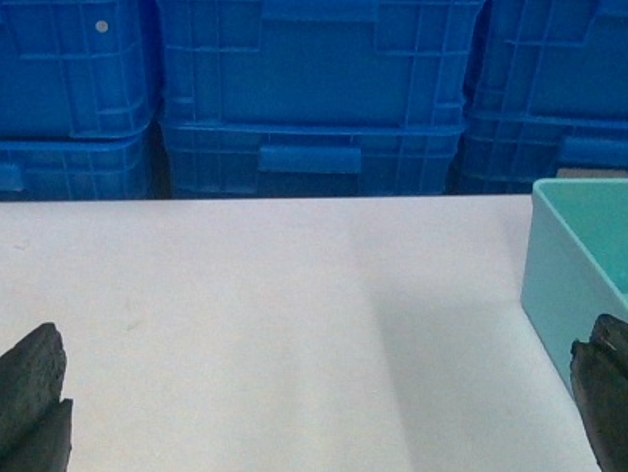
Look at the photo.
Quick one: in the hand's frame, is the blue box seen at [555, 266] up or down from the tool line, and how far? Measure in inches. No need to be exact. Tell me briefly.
Go 7in down.

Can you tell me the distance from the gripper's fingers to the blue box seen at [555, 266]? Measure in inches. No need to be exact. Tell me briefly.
I estimate 14in.

